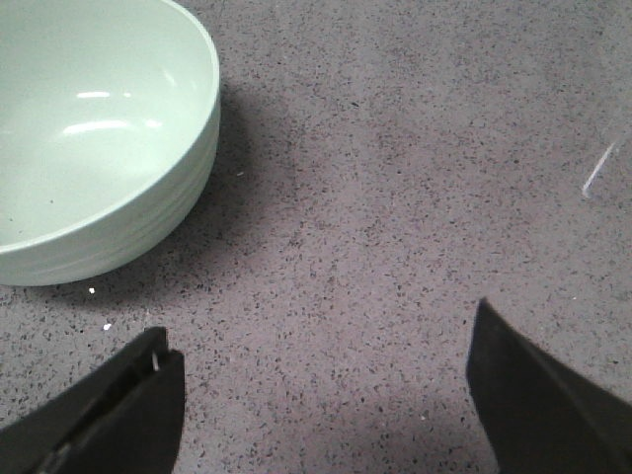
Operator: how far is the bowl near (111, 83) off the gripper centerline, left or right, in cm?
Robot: Left: 14.5 cm
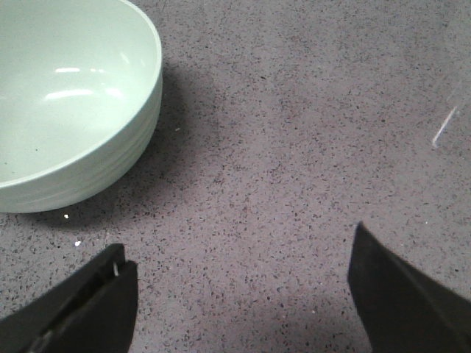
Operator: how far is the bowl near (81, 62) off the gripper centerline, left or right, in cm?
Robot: Left: 14.6 cm
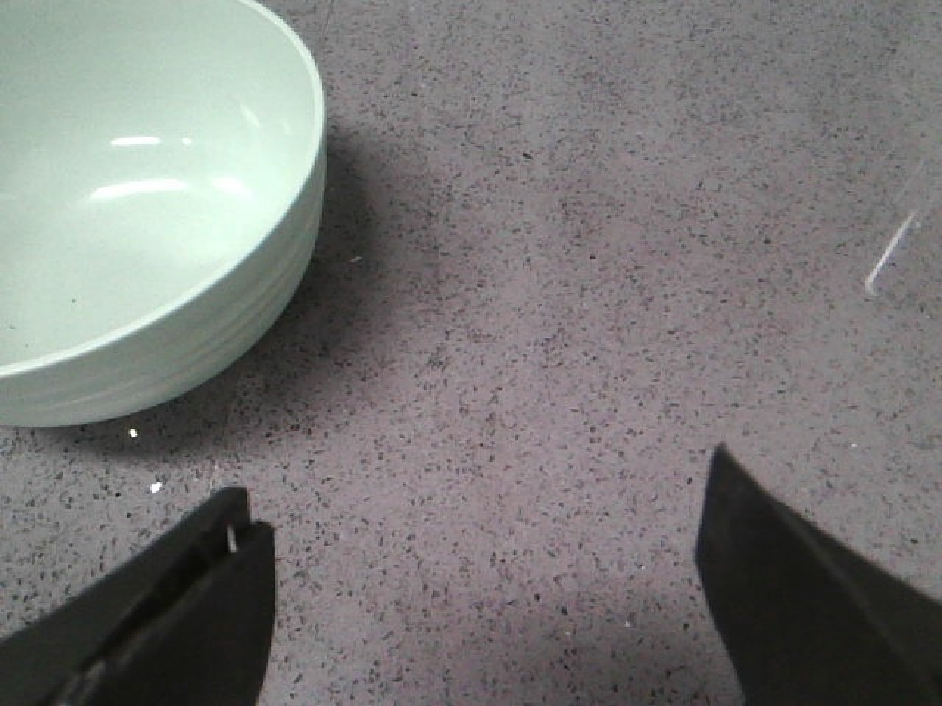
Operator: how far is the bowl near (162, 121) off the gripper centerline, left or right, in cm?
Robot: Left: 14.6 cm
